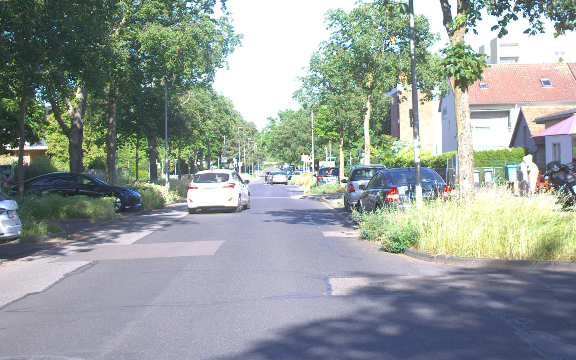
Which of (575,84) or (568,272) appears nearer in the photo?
(568,272)

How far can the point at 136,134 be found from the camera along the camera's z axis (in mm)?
56136

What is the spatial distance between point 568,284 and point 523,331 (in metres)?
3.49

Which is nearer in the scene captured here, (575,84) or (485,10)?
(485,10)

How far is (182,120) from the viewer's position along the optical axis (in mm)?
57318

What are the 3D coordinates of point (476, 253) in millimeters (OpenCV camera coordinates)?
(2904, 1172, 15665)

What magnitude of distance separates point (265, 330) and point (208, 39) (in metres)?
30.7

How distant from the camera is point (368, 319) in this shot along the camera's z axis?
9736 millimetres

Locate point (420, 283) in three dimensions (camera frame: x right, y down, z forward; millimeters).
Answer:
(1665, 1320, 12728)

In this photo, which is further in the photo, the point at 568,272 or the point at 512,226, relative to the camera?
the point at 512,226

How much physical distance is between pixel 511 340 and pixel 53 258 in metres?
11.3

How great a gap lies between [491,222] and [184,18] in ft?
88.9

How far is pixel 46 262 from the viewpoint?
17.4 m

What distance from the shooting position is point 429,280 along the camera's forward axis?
13030 mm

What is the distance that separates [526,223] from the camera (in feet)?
49.9

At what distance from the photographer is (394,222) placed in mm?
21058

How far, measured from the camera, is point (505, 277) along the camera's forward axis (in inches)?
520

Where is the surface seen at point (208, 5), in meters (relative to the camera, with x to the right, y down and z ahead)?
(-3.51, -7.73, 46.73)

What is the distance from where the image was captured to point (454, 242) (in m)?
16.3

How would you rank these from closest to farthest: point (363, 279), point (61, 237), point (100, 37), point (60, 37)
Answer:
point (363, 279) → point (61, 237) → point (60, 37) → point (100, 37)

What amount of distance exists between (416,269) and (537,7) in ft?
23.3

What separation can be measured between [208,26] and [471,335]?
30770mm

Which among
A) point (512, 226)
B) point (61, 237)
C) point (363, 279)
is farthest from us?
point (61, 237)
